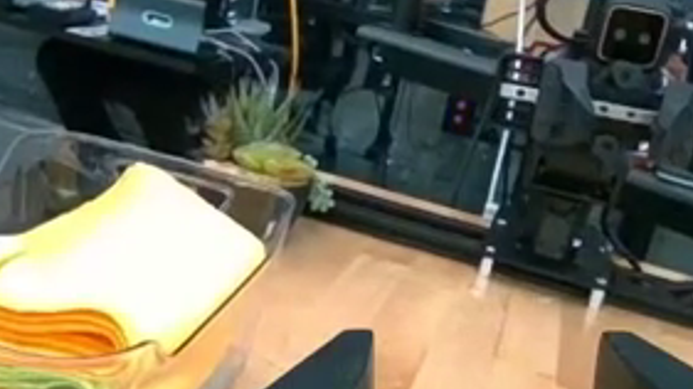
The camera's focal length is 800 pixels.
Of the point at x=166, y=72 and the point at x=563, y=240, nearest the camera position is the point at x=563, y=240.
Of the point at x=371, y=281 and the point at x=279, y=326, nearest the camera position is the point at x=279, y=326.
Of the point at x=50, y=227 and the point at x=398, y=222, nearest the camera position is the point at x=50, y=227.
